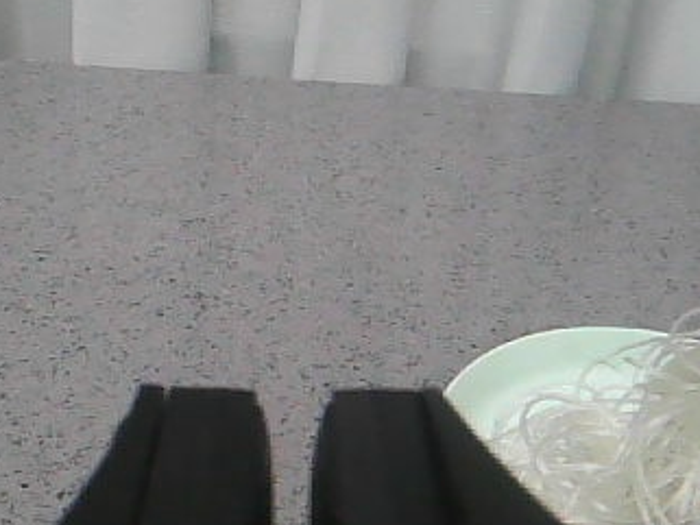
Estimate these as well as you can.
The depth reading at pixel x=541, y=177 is 62.7 cm.
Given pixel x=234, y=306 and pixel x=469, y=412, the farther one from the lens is pixel x=234, y=306.
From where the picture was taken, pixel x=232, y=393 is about 11.2 cm away.
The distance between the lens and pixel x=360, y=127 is 66.0 cm.
